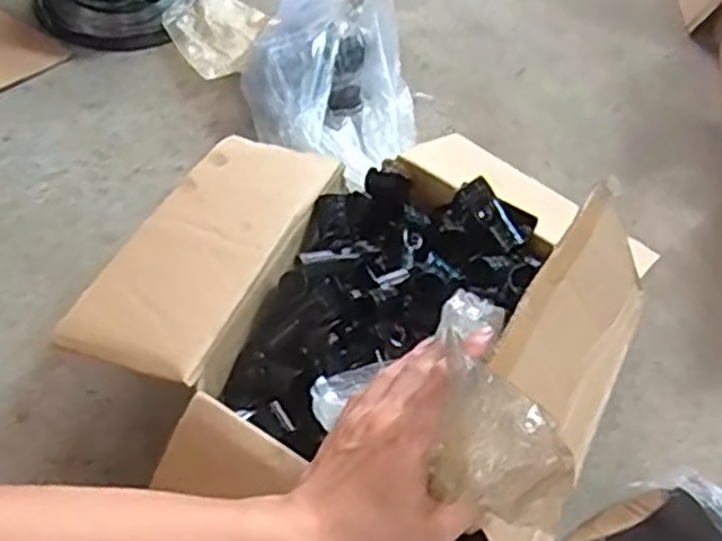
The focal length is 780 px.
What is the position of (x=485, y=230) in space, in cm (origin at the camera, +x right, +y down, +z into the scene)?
(11.8, -3.8, 73.9)

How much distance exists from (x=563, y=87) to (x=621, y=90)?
3.70 inches

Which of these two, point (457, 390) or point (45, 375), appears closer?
point (457, 390)

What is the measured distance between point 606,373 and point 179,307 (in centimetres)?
35.6

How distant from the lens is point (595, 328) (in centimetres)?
63.9

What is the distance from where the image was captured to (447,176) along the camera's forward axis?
0.794 metres

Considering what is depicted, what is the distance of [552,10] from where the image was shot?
1.309m

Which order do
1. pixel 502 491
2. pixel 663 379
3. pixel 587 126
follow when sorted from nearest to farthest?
pixel 502 491 → pixel 663 379 → pixel 587 126

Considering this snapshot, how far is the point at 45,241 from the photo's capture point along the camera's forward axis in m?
0.844

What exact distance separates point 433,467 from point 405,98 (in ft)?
2.202

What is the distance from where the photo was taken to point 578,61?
3.990ft

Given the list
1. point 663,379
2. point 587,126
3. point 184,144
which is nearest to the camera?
point 663,379

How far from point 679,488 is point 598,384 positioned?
0.099 metres

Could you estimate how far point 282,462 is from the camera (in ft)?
1.821

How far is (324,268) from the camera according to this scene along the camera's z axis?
68.0cm

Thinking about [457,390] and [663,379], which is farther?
[663,379]

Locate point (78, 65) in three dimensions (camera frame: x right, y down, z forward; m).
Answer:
(-0.390, -0.282, 1.055)

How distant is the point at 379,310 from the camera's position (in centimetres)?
64.0

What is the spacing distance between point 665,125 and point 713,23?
280 millimetres

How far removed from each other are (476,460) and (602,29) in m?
1.053

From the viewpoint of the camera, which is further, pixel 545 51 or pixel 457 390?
pixel 545 51

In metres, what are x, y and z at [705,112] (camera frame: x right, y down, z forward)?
(0.514, -0.237, 1.170)

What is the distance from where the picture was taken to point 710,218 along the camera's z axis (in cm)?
102.4
